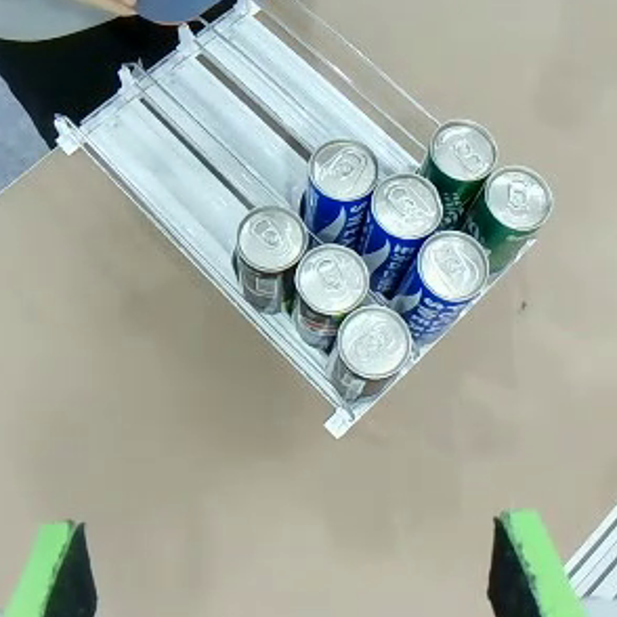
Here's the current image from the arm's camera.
On the horizontal interval spanning the centers of the green can at (511,210) and the black-and-silver can at (334,273), which end, left or right, is the black-and-silver can at (334,273) at? left
In a left-right flipped copy of this picture, which side would the green can at (511,210) be on relative to the black-and-silver can at (334,273), right or left? left
